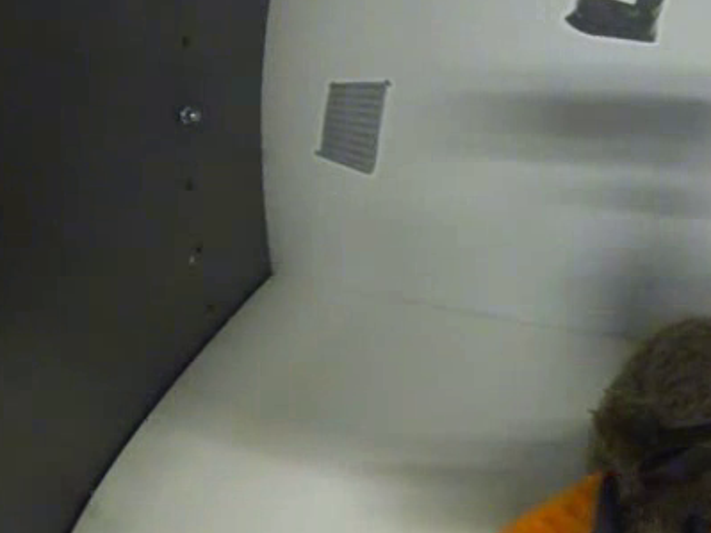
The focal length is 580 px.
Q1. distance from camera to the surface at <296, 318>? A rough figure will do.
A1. Approximately 283 millimetres.

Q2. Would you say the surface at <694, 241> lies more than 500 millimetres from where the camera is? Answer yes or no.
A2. no

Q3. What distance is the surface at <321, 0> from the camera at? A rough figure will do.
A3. Maybe 219 millimetres.

